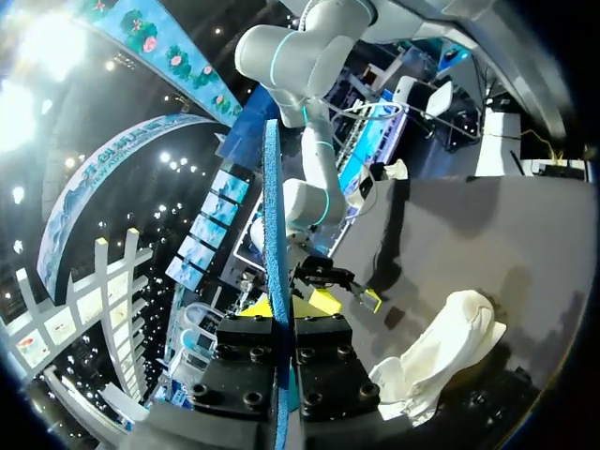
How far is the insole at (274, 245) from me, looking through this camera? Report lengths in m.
0.09 meters

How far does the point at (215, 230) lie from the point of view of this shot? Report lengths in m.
6.27 meters

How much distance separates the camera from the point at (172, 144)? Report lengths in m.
4.15 meters

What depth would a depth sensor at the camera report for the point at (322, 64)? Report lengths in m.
0.23 meters

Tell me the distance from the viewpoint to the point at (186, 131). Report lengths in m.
4.34 meters

